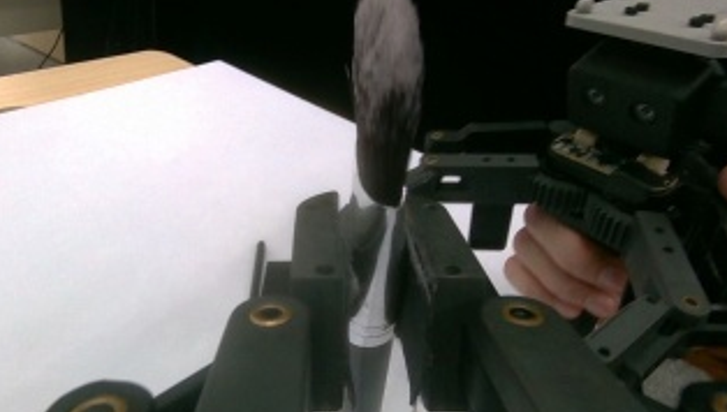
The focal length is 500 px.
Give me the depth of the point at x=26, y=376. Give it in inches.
The depth is 8.6in.
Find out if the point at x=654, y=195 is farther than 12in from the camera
no
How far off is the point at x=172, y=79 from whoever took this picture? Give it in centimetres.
About 52.7cm from the camera.
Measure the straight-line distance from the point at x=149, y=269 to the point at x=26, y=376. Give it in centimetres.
Best guess: 9.1cm.
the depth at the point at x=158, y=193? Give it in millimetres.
The camera is 360mm from the point at x=158, y=193.
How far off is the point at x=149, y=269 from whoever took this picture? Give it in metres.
About 0.297m from the camera.
